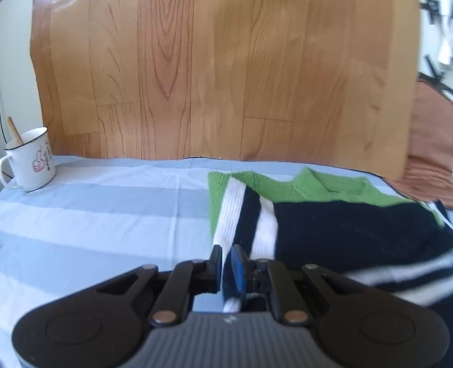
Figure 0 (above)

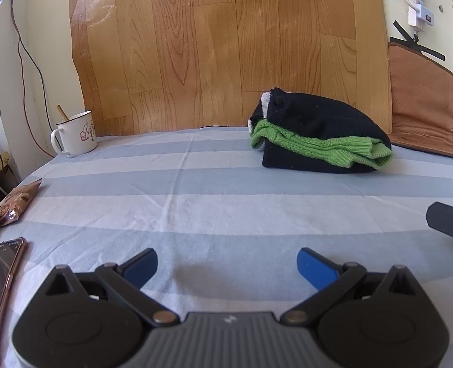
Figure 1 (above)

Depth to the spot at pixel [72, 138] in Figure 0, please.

34.8 centimetres from the camera.

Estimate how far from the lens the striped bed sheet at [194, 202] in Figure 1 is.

The camera is 22.1 centimetres from the striped bed sheet at [194, 202] in Figure 1.

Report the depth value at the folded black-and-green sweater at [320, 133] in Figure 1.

Estimated at 25.6 centimetres.

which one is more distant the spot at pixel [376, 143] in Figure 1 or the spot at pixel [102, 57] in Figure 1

The spot at pixel [102, 57] in Figure 1 is more distant.

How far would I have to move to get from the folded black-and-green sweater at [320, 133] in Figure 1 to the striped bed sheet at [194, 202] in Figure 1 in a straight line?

I'd say 17.3 centimetres.

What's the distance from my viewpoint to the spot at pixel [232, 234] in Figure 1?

The spot at pixel [232, 234] in Figure 1 sits about 17.7 centimetres away.

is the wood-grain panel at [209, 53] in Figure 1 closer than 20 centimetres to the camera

no

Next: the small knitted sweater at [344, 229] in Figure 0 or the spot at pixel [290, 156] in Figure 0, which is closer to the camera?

The small knitted sweater at [344, 229] in Figure 0 is in front.

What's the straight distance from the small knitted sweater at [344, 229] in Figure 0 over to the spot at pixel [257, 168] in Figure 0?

I get 18.2 centimetres.

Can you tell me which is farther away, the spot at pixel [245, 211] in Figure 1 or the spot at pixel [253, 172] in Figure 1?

It's the spot at pixel [253, 172] in Figure 1.

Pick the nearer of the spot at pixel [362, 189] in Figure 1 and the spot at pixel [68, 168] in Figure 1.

The spot at pixel [362, 189] in Figure 1, it seems.

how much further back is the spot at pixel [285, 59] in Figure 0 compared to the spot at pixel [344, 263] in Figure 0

Roughly 11.8 centimetres.

